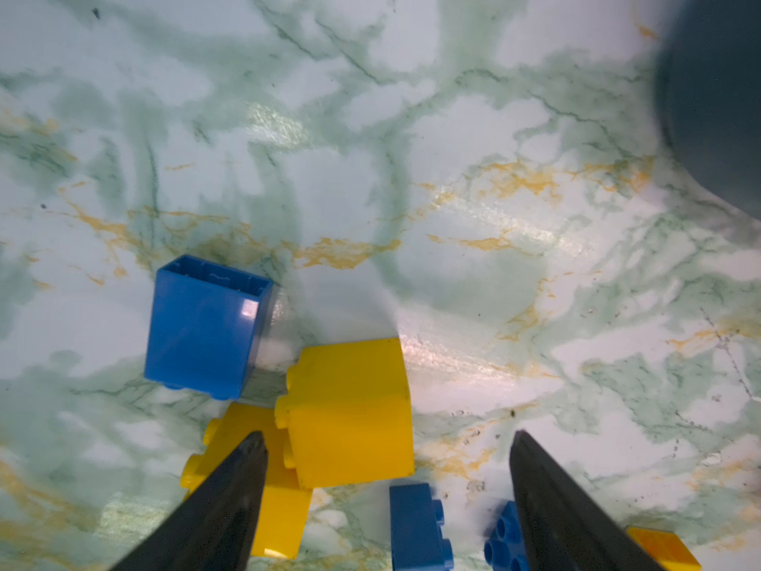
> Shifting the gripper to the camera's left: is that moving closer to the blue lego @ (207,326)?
Yes.
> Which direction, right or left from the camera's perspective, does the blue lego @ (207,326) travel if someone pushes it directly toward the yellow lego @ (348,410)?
Right.
